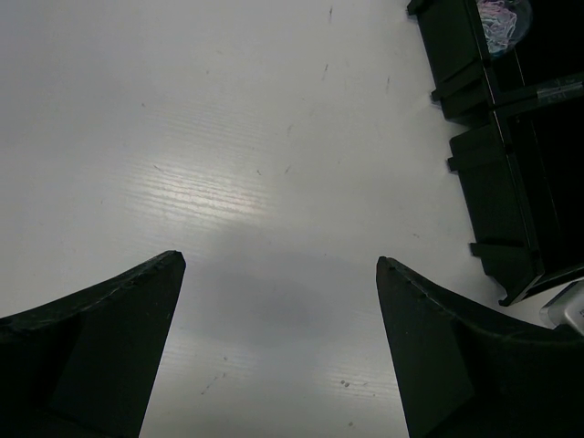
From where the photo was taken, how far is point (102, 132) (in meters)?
0.31

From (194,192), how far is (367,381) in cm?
24.5

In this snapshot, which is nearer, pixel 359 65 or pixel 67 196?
pixel 67 196

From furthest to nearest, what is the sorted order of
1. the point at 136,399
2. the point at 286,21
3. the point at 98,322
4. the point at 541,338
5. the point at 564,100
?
the point at 286,21, the point at 564,100, the point at 136,399, the point at 98,322, the point at 541,338

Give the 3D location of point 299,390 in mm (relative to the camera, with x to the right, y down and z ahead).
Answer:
(7, 159, 338)

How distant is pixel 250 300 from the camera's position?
1.088 ft

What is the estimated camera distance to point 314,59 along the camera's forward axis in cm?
34.3

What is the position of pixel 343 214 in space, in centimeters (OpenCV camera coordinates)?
(5.0, -0.7, 34.6)

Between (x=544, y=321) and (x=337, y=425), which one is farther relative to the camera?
(x=337, y=425)

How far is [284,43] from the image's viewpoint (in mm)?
339

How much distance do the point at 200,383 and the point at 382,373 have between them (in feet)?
0.57

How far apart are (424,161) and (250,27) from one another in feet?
0.70

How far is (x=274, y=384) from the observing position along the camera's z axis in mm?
335

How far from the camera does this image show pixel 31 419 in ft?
0.23

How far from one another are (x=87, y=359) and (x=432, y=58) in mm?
380

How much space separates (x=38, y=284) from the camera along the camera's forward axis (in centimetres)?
30.4

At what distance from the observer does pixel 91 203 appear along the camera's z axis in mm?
311

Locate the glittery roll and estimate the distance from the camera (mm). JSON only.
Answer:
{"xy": [500, 18], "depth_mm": 320}
